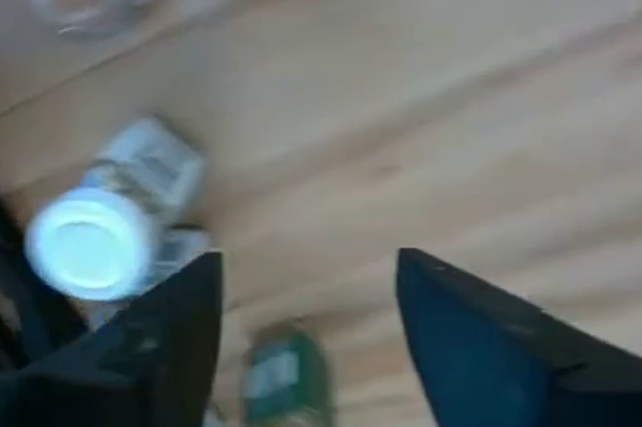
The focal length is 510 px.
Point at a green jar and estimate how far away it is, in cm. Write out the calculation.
Location: (282, 382)
Edge pixels: (242, 391), (331, 391)
Size in the image = 331 − 242 = 89 px
Physical size ≈ 5.2 cm
Depth = focal length × physical size / size in the image = 510 × 5.2 / 89 = 29.8 cm
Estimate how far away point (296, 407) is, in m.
0.268
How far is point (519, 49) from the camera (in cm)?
25.0
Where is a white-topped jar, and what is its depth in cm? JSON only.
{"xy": [88, 242], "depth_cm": 19.6}
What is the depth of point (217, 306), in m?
0.095
